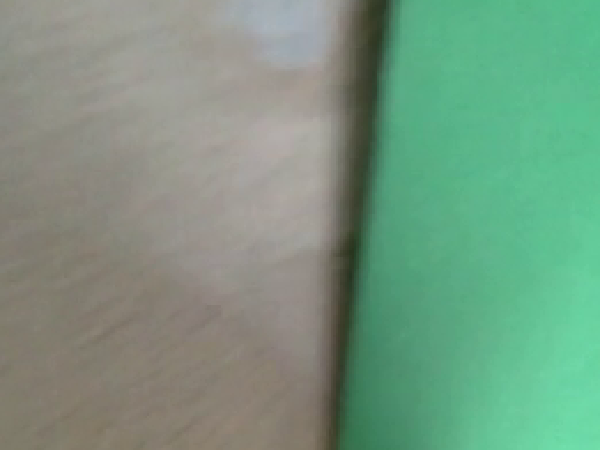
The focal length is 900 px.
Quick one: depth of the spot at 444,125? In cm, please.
6.8 centimeters
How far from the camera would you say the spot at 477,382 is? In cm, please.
8.2 centimeters
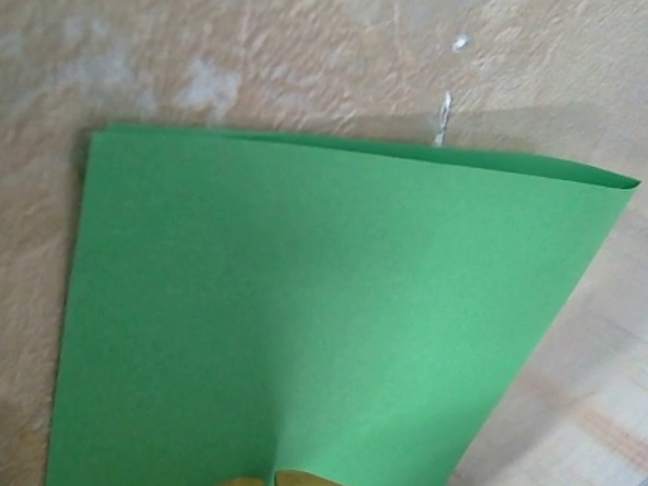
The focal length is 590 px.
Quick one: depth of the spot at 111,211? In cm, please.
5.0 centimeters
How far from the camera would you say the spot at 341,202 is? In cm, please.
6.9 centimeters
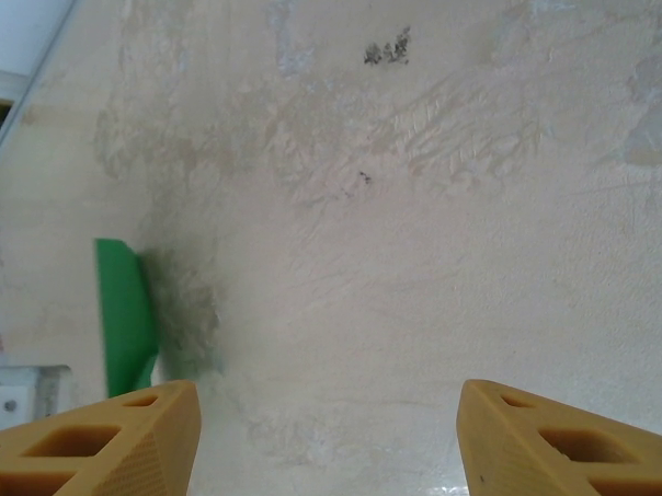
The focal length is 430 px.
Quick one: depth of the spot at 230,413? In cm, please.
37.0 centimeters
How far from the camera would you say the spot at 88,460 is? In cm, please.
6.1 centimeters
